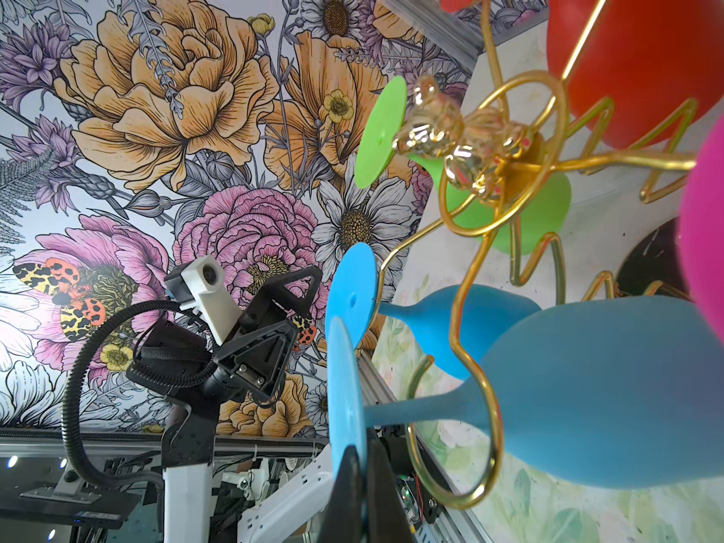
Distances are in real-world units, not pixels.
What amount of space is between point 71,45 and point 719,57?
2.514 ft

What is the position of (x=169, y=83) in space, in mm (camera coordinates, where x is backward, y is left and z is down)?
(-554, 339, -308)

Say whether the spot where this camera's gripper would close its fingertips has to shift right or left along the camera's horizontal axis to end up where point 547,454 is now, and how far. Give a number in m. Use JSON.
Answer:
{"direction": "right", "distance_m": 0.073}

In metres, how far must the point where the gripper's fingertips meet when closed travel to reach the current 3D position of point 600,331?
0.106

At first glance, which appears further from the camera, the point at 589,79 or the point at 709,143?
the point at 589,79

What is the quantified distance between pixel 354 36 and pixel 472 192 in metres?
0.653

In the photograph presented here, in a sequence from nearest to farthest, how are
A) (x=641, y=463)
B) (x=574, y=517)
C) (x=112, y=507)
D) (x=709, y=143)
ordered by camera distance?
(x=709, y=143), (x=641, y=463), (x=574, y=517), (x=112, y=507)

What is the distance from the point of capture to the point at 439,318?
0.230 meters

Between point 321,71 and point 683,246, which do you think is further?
point 321,71

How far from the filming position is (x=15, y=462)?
58.7cm

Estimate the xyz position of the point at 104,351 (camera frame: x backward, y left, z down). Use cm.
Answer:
(-62.1, 53.0, 15.4)

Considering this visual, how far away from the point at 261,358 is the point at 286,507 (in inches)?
12.00

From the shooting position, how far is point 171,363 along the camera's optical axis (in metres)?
0.345

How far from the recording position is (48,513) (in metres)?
0.512

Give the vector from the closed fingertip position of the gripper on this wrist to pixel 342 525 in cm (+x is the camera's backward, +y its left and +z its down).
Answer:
(3.0, 0.4, -0.5)

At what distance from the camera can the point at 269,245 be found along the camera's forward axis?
0.681m

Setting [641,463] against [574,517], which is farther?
[574,517]

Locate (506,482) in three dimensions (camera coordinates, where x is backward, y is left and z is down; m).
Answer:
(-0.385, -0.190, 0.259)

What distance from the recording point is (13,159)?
0.508 meters

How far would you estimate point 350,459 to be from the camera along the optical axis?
0.082 meters

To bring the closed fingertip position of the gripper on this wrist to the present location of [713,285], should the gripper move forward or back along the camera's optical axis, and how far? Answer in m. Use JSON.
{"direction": "back", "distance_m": 0.036}

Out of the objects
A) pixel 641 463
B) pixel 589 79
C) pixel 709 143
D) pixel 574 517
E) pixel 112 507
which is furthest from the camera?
pixel 112 507

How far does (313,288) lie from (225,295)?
9.8cm

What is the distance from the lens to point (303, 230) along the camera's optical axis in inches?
27.47

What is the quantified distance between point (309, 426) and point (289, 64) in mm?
811

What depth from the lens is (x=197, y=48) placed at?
55.6 centimetres

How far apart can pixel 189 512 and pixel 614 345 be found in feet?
1.568
